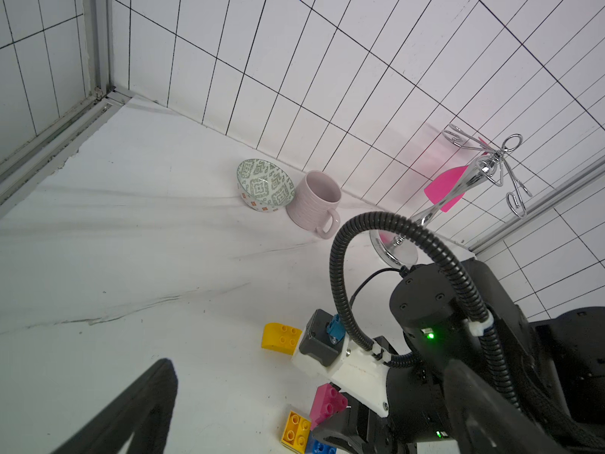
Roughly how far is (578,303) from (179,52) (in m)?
1.112

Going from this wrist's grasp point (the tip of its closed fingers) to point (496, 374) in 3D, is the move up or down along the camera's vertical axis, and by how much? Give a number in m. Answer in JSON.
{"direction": "down", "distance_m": 0.031}

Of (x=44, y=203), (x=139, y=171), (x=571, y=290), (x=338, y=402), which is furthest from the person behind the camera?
(x=571, y=290)

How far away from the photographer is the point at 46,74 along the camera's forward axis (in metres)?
0.420

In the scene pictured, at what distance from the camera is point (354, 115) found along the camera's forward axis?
1.962 ft

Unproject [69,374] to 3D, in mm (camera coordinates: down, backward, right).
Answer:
(139, -264, -233)

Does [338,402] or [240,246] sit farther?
[240,246]

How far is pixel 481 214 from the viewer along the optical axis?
80.7 cm

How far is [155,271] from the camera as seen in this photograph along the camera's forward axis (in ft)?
1.173

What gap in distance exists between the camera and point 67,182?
371mm

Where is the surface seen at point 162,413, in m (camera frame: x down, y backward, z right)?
(0.048, -0.071, -0.038)

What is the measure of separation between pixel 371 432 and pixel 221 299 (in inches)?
9.89

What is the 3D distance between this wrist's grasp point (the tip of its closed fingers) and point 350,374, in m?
0.136

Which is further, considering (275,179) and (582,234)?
(582,234)

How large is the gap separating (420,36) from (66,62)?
25.11 inches

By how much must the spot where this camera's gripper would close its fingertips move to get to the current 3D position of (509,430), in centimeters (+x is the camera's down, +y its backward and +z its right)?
(-0.8, 3.9, 4.3)

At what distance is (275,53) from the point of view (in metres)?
0.517

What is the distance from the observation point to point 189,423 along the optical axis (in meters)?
0.084

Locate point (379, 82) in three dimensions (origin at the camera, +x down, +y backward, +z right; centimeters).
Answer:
(-29.3, -54.8, 16.8)

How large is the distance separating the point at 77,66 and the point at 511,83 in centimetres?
87.0

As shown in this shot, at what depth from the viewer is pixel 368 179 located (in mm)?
717

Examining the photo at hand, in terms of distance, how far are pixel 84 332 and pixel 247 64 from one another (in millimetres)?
501

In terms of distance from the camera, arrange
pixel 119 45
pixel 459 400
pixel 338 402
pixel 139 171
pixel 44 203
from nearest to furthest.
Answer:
1. pixel 459 400
2. pixel 338 402
3. pixel 44 203
4. pixel 139 171
5. pixel 119 45

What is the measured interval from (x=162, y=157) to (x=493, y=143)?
771 millimetres

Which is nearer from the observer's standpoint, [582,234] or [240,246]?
[240,246]

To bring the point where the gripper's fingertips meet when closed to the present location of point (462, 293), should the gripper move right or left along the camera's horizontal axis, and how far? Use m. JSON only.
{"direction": "right", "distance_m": 0.090}

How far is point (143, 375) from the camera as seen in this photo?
0.243 ft
